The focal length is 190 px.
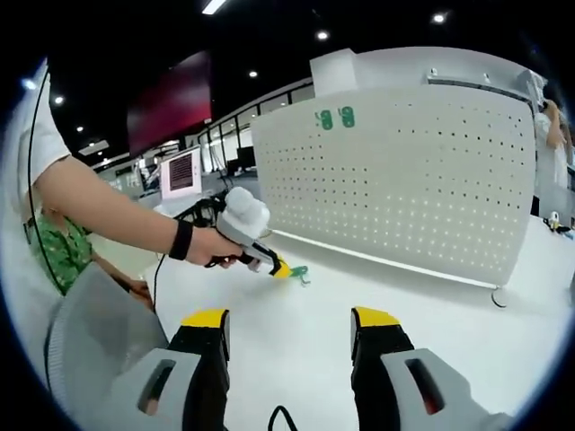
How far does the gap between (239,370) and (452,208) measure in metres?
0.435

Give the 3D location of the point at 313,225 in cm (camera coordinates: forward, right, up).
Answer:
(50.6, 6.0, -0.9)

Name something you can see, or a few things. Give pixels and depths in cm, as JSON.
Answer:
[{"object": "pegboard panel", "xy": [395, 180], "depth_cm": 31.6}]

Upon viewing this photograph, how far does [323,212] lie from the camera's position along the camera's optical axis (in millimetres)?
464

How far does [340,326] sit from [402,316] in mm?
105

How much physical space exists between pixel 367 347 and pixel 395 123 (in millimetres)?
349

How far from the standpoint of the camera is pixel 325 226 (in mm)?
477

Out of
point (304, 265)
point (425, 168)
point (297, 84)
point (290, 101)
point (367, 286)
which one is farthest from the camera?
point (290, 101)

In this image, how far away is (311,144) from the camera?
41.4cm

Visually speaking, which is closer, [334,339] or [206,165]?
[334,339]

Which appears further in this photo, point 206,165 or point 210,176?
point 206,165

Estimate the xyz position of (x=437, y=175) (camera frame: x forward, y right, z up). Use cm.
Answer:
(25.5, 25.8, 8.3)

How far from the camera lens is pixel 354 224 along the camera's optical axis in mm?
417

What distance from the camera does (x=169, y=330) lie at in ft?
0.852

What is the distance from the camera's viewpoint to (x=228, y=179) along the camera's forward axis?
9.145 ft

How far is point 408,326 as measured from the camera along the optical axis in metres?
0.222

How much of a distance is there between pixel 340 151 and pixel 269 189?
0.873 feet

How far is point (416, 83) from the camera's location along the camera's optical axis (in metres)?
1.583
